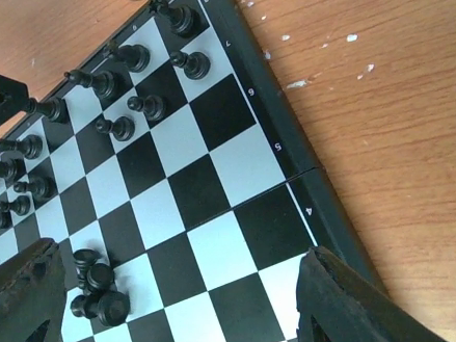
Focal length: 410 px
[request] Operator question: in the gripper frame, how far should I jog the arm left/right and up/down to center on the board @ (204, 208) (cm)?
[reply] 1.0 cm right; 6.8 cm down
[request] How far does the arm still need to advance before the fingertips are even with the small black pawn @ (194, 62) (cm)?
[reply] 14.1 cm
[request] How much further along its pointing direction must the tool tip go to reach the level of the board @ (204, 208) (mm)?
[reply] 102 mm
